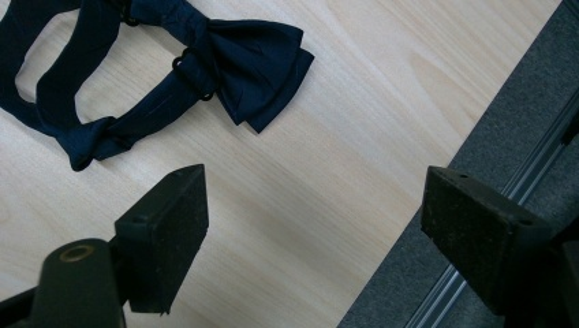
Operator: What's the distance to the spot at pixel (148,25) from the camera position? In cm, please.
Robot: 14.5 centimeters.
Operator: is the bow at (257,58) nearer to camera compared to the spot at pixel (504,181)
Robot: Yes.
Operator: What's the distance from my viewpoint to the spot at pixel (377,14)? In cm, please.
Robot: 16.6 centimeters.
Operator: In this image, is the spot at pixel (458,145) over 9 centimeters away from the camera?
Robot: Yes.
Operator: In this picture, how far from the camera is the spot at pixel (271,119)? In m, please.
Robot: 0.157 meters.
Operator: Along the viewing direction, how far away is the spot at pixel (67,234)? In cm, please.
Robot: 14.7 centimeters.
